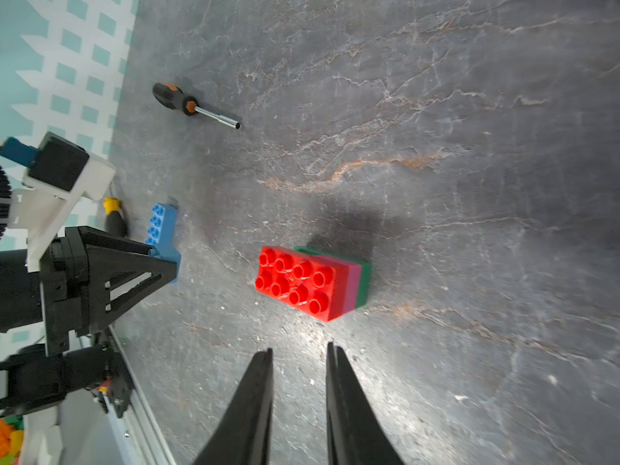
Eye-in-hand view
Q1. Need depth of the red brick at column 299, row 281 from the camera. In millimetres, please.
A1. 176

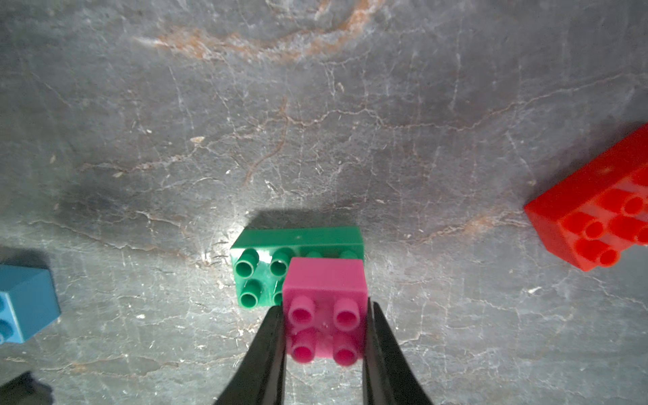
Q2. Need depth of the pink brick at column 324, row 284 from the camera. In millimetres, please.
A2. 82

